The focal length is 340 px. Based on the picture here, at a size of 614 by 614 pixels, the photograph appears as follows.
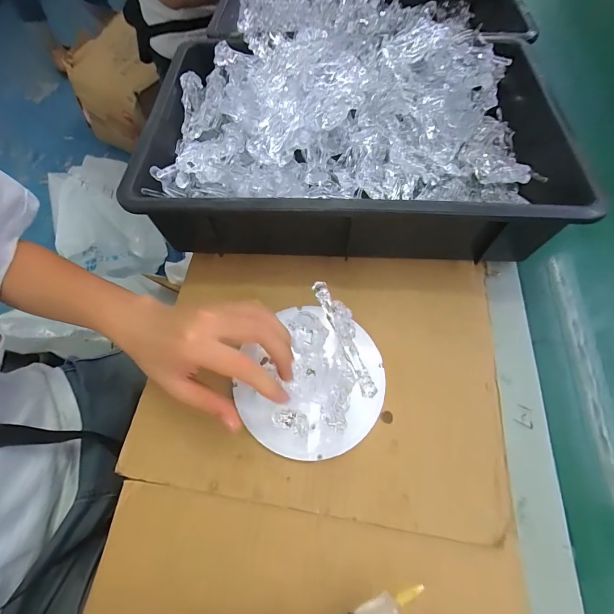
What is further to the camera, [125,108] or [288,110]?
[125,108]

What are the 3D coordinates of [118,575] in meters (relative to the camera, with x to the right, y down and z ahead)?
(-0.136, 0.191, 0.254)

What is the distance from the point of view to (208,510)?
269 mm

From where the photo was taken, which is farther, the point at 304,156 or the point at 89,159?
the point at 89,159

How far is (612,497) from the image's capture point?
28.7cm

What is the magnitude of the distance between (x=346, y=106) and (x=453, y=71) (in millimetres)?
115

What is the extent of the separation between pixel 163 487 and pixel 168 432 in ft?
0.130

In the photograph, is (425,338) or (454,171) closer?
(425,338)

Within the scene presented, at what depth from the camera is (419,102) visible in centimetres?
36.3

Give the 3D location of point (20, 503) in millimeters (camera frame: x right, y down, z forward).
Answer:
(-267, 181, 320)

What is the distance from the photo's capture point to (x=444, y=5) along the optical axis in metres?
0.520

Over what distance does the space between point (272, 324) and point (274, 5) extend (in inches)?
23.28

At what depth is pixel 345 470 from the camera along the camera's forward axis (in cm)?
27.9

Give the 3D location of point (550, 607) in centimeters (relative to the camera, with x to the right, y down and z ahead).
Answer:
(16.6, 20.3, 25.2)

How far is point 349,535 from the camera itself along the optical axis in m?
0.262

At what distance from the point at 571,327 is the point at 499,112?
0.856ft

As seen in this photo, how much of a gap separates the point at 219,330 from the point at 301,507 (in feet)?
0.497

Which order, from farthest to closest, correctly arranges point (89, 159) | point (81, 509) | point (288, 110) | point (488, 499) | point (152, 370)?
point (89, 159)
point (81, 509)
point (288, 110)
point (488, 499)
point (152, 370)

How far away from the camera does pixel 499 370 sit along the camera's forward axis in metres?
0.320

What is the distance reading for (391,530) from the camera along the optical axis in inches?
10.42

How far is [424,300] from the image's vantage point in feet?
1.117

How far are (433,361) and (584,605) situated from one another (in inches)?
7.35

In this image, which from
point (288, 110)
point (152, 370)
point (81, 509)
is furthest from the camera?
point (81, 509)
